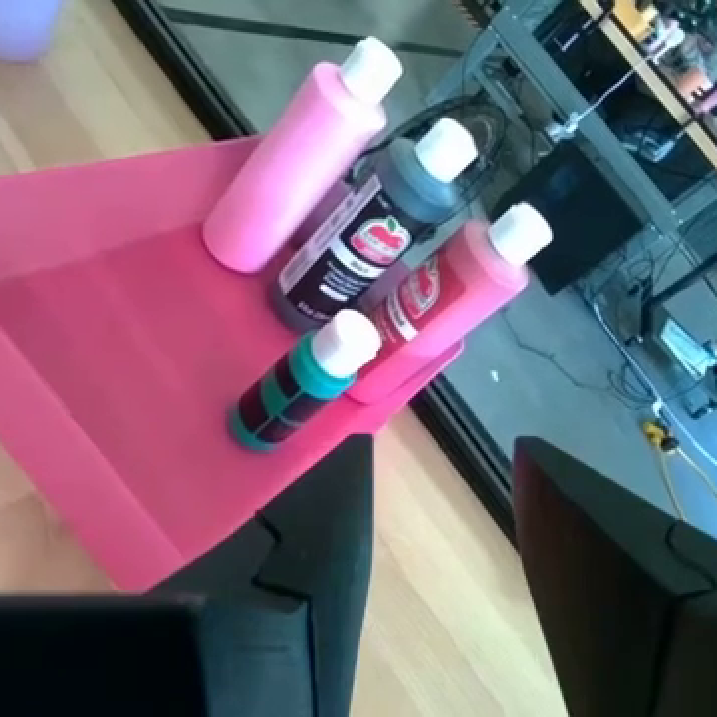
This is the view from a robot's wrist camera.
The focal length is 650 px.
The photo shows the tall pink bottle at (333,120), relative to the pink tray at (98,337), on the right.
The vertical direction in the picture that takes the pink tray at (98,337) to the tall pink bottle is up.
